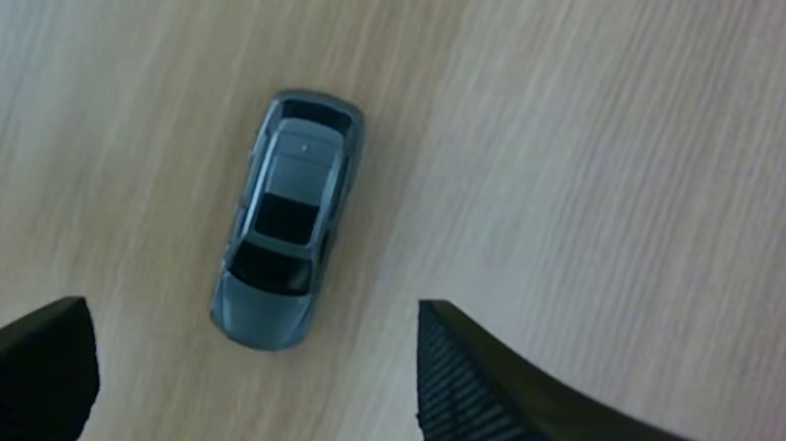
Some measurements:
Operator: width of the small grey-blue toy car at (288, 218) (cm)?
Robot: approx. 2.4 centimetres
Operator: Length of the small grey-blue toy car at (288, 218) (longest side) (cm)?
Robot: approx. 6.7 centimetres
